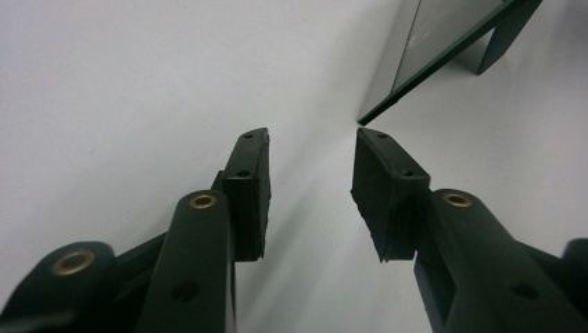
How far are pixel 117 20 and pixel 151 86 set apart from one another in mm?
55

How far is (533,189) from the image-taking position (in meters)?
0.186

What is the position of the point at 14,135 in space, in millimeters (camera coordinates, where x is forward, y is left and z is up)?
(133, 125, 14)

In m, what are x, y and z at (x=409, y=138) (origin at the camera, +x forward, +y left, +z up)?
(0.183, -0.070, 0.017)

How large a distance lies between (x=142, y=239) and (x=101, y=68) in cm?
9.8

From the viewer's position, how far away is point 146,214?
0.424 feet

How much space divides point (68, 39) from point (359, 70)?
172mm

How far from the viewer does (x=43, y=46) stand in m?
0.158

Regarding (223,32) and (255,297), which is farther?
(223,32)

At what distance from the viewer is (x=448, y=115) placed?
199mm

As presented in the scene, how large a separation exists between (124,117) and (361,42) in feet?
0.533

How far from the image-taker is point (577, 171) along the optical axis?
0.663 feet

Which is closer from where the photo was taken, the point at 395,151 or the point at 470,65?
the point at 395,151

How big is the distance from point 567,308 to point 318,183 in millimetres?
112

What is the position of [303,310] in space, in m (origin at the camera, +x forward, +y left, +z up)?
(0.124, -0.004, -0.059)

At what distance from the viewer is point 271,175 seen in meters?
0.150

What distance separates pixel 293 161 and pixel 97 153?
0.302 feet

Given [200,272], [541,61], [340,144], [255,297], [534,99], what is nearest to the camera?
[200,272]

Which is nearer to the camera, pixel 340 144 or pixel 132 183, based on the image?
pixel 132 183

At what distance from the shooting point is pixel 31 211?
0.120 metres

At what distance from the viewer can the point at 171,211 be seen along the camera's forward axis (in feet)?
0.434

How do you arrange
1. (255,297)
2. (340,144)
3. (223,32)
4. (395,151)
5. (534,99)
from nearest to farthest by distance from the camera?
(395,151) → (255,297) → (340,144) → (223,32) → (534,99)

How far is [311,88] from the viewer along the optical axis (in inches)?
7.26
